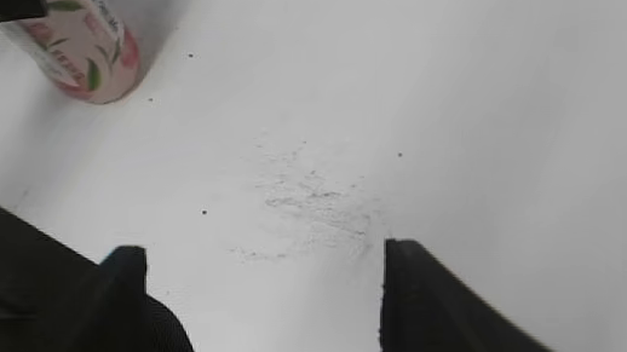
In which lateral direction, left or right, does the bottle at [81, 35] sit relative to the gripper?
left
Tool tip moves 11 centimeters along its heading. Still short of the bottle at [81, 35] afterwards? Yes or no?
yes
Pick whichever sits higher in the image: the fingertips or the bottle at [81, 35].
the bottle at [81, 35]
